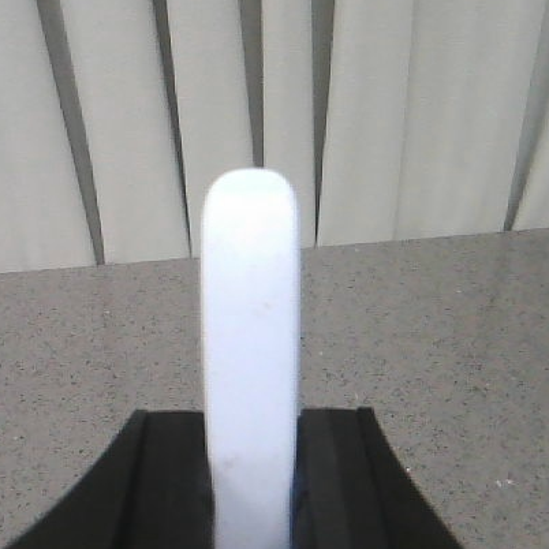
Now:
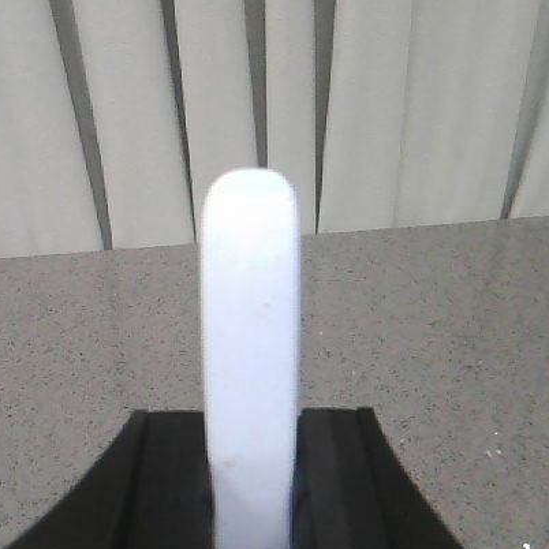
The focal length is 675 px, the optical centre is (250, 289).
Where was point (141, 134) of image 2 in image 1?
[134, 146]
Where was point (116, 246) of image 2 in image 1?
[109, 261]
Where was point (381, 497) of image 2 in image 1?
on the gripper
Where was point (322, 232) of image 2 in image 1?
[322, 246]
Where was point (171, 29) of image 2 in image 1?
[165, 37]
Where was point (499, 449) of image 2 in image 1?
[509, 479]
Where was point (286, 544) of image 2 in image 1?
moved
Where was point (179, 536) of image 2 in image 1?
on the gripper
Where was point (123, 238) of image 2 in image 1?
[116, 252]
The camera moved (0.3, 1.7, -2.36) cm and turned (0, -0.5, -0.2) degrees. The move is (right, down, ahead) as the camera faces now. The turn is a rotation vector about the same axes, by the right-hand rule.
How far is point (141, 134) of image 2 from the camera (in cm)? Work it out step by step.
Same point in image 1: (134, 146)
Lens distortion: small
Corrected for the turn = (134, 146) rotated by (0, 0.5, 0.2) degrees = (141, 146)
Parallax in y = 146 - 134 = 12 px
Pixels from centre = 146 - 289 = -143 px
Depth = (focal length * move down - pixels from centre * move ahead) / parallax = (675 * 1.7 - (-143) * (-2.36)) / 12 = (1147.5 - 337.48) / 12 = 810.02 / 12 = 67.5 cm
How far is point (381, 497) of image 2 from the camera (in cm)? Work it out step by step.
Same point in image 1: it moves with the camera, so can't triangulate
Depth by eye ~ 9.0 cm
